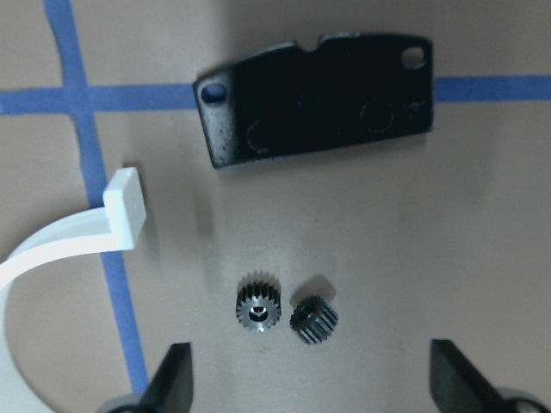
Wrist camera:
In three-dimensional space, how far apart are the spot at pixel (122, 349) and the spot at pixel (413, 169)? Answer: about 169 millimeters
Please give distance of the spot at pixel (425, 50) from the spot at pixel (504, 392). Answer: about 200 millimeters
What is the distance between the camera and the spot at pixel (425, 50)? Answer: about 146 millimeters
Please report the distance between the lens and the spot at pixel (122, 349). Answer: about 206 millimeters
